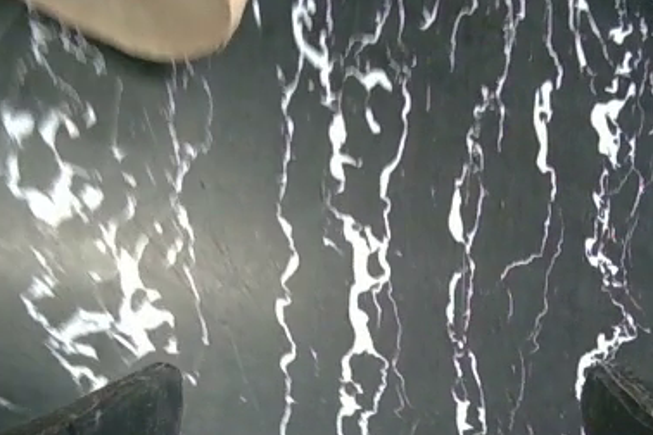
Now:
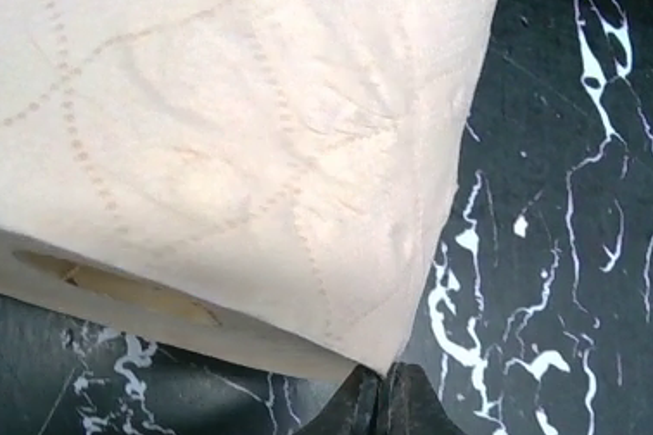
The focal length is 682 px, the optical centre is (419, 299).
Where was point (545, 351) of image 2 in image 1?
[374, 71]
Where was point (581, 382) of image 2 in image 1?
[399, 100]
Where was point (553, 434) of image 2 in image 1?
[377, 130]
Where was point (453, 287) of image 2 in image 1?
[311, 8]
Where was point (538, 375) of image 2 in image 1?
[368, 87]
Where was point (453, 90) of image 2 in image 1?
out of view
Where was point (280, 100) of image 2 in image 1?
out of view
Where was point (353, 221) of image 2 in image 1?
out of view
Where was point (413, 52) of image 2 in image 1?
out of view
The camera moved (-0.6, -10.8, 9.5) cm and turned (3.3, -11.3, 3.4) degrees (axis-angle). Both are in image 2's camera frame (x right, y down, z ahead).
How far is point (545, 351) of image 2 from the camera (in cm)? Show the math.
Match in image 1: (374, 71)
Lens distortion: small
With the camera's turn undone = (374, 71) rotated by (-3.3, 11.3, -3.4) degrees = (496, 112)
Disparity in y = 112 - 351 = -239 px
Pixels from centre = 112 - 299 = -187 px
Depth = (focal length * move down - pixels from centre * move ahead) / disparity = (682 * (-10.8) - (-187) * 9.5) / (-239) = (-7365.6 - (-1776.5)) / (-239) = -5589.1 / (-239) = 23.4 cm
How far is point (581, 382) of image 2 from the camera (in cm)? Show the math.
Match in image 1: (399, 100)
Lens distortion: small
With the camera's turn undone = (399, 100) rotated by (-3.3, 11.3, -3.4) degrees = (523, 137)
Disparity in y = 137 - 382 = -245 px
Pixels from centre = 137 - 299 = -162 px
Depth = (focal length * move down - pixels from centre * move ahead) / disparity = (682 * (-10.8) - (-162) * 9.5) / (-245) = (-7365.6 - (-1539)) / (-245) = -5826.6 / (-245) = 23.8 cm
